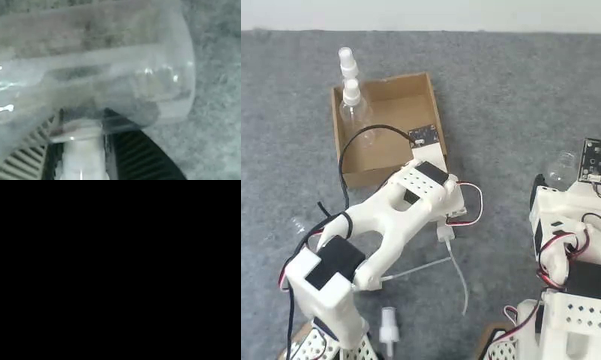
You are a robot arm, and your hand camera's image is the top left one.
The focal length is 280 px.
The z-distance from the camera to the point at 173,165 is 0.12 m.
In the real scene, the point at 134,156 and the point at 173,165 are separated by 0.02 m, point to point.
Of the point at 22,179 and the point at 110,156, the one farther from the camera is the point at 110,156.
